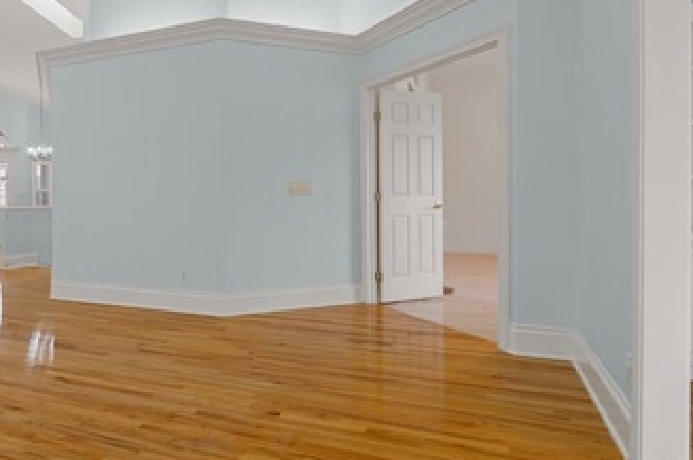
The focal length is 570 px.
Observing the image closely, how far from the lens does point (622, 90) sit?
9.39 feet

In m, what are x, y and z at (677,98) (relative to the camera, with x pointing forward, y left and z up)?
(2.52, -1.33, 0.56)

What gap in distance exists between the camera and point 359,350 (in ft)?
14.5

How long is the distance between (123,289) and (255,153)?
1982 mm

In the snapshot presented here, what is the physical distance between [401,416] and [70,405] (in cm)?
181

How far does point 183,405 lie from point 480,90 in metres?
9.67

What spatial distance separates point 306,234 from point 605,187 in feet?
10.3

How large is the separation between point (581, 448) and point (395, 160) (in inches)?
146

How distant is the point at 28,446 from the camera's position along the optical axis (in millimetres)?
2631

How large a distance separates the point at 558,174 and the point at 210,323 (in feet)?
10.2

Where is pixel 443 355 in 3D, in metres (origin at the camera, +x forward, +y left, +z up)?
(4.39, -0.66, -0.87)

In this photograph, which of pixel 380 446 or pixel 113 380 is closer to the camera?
pixel 380 446

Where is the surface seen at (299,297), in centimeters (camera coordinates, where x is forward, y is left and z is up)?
(585, 51, -65)

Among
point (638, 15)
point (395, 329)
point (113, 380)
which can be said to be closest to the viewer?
point (638, 15)

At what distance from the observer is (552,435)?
3.06m

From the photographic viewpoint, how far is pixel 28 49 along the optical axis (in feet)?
32.0

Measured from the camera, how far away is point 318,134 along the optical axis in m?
5.87

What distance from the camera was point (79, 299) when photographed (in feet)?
19.6

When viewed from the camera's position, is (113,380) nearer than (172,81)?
Yes

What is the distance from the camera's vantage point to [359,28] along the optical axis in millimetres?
5929

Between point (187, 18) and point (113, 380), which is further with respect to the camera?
point (187, 18)

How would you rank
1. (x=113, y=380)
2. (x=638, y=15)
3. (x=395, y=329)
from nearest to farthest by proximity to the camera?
1. (x=638, y=15)
2. (x=113, y=380)
3. (x=395, y=329)

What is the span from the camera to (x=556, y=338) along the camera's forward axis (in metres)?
4.42
